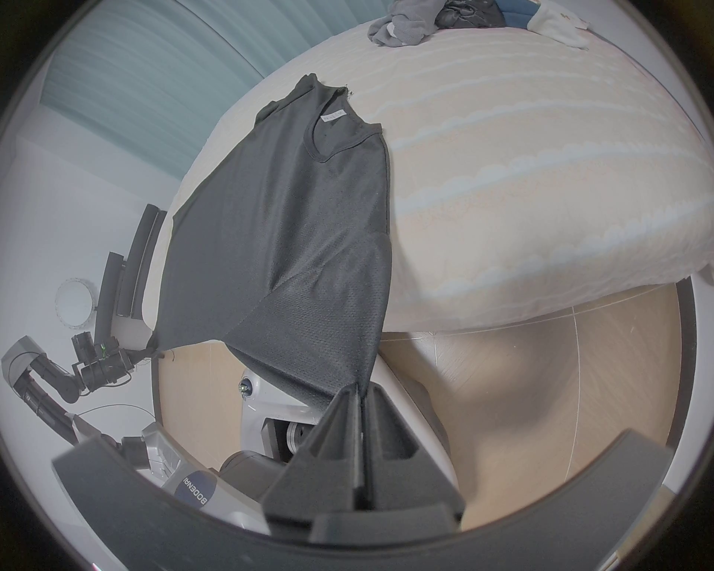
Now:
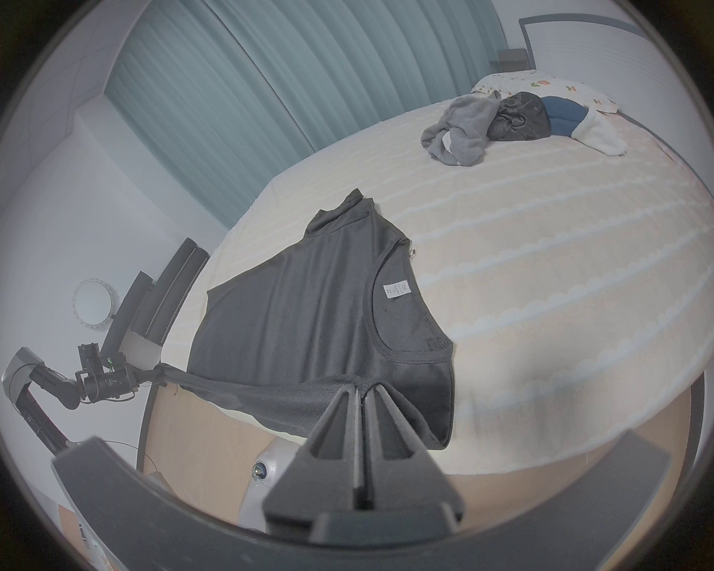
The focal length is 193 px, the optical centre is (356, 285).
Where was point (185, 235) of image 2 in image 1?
[147, 202]
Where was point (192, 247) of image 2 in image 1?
[155, 212]
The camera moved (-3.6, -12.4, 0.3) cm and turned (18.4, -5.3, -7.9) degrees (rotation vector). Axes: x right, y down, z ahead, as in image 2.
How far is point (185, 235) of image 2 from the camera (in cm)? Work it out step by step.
In image 1: (147, 202)
Lens distortion: too large to triangulate
Estimated depth ≈ 189.2 cm
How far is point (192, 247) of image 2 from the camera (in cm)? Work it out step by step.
In image 1: (155, 212)
Lens distortion: too large to triangulate
Estimated depth ≈ 184.7 cm
